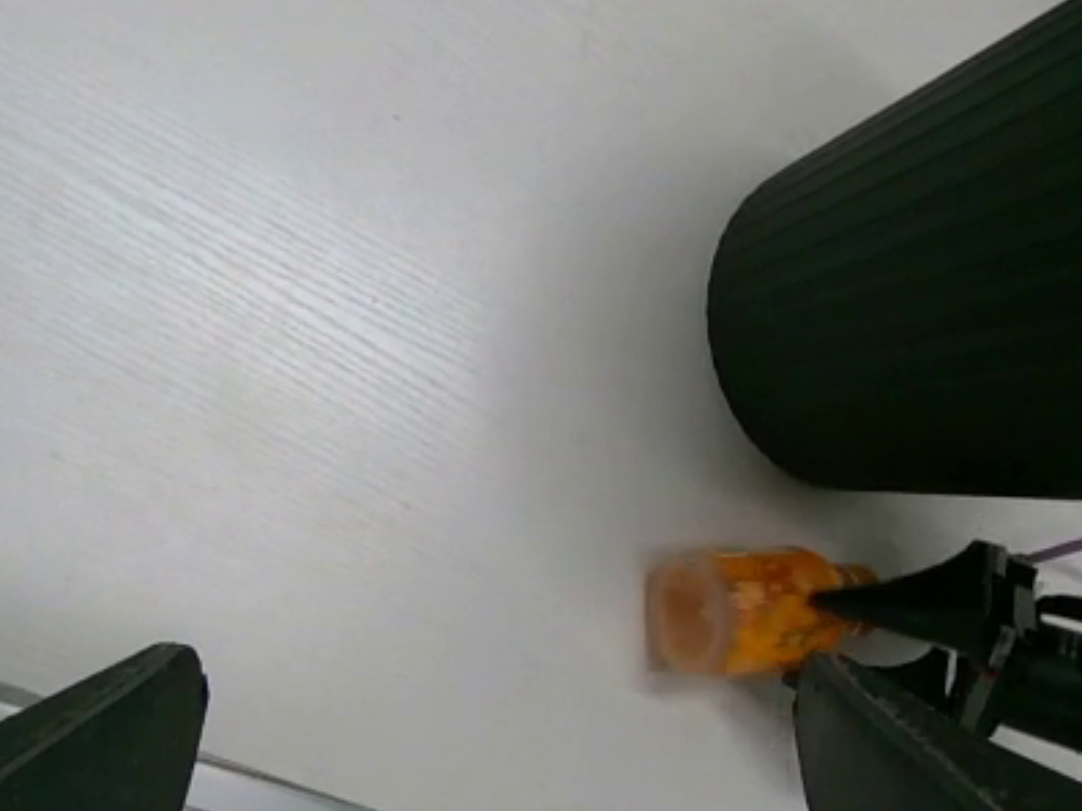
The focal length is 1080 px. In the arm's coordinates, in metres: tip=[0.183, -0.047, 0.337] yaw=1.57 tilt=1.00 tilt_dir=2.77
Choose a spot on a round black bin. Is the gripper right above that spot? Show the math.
Round black bin: pixel (963, 266)
Going straight down, the gripper lands at: (139, 603)
Gap right in the image ≈ 0.266 m
Gap up in the image ≈ 0.127 m
Image right, in the arm's axes = (cos(yaw), sin(yaw)) = (cos(1.57), sin(1.57)) = (0.001, 1.000)
Image up, in the arm's axes = (-sin(yaw), cos(yaw)) = (-1.000, 0.001)
Move = gap right * image right + gap up * image up = 0.266 * (0.001, 1.000) + 0.127 * (-1.000, 0.001) = (-0.127, 0.266) m
New position = tip + move = (0.183, -0.047) + (-0.127, 0.266) = (0.056, 0.219) m
Distance to move = sqrt((-0.127)^2 + 0.266^2) = 0.295 m
Lined up (within 0.02 m)? 0.295 >= 0.02, so no
